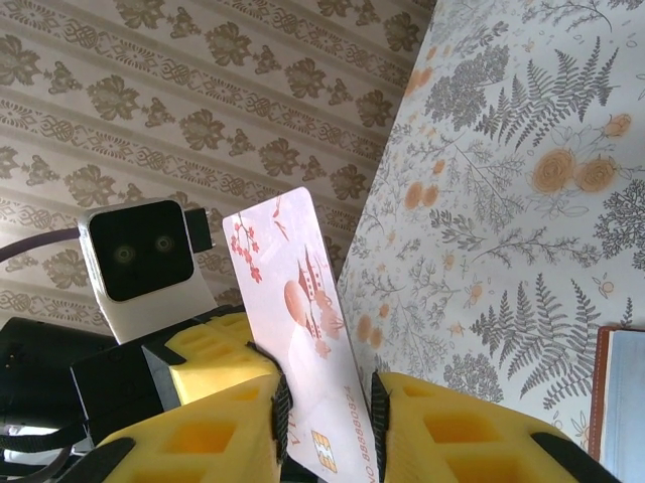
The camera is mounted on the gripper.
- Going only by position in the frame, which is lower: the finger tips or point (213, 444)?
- Point (213, 444) is lower in the frame.
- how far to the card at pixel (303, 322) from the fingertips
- 0.8 inches from the fingertips.
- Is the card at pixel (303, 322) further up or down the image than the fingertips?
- The card at pixel (303, 322) is further up in the image.
